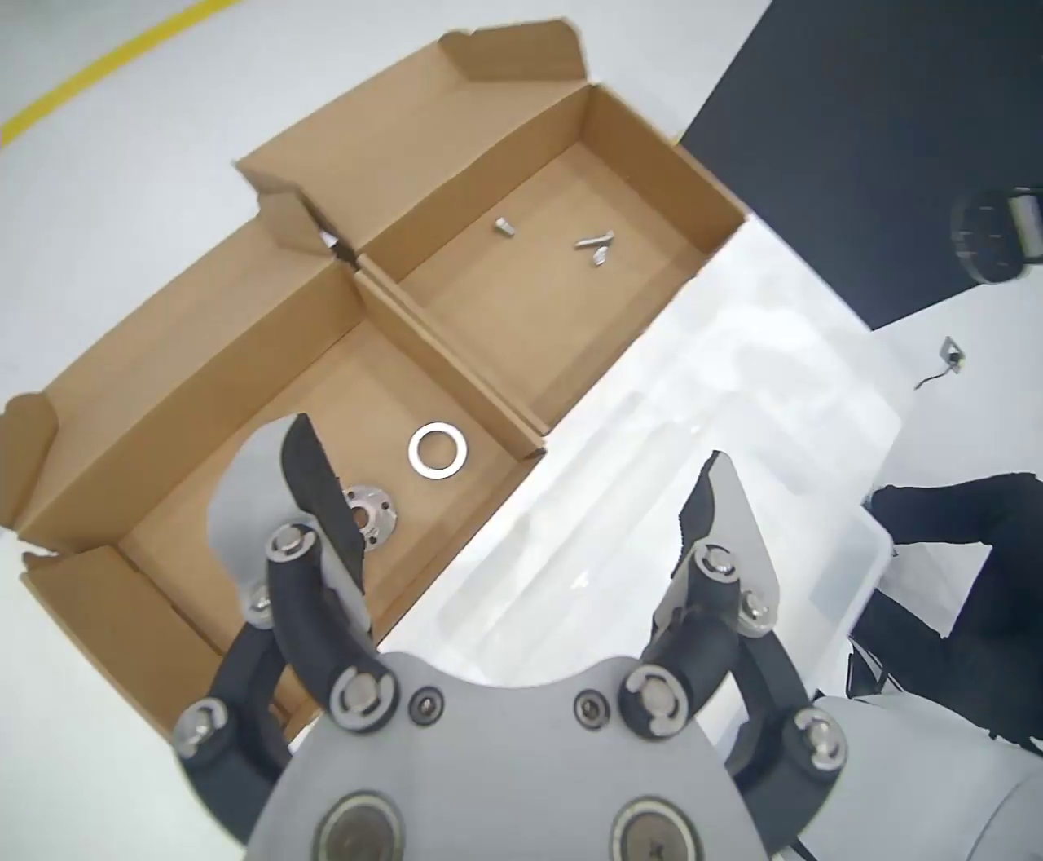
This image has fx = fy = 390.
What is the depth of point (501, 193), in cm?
40.5
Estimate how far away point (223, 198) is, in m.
1.075
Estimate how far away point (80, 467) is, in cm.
25.7
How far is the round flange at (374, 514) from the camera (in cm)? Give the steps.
Real size ≈ 5.2 cm
Endpoints: (363, 485), (385, 541)
Size in the image = √((385 − 363)² + (541 − 485)²) = 60 px
Depth = focal length × real size / size in the image = 390 × 5.2 / 60 = 33.8 cm
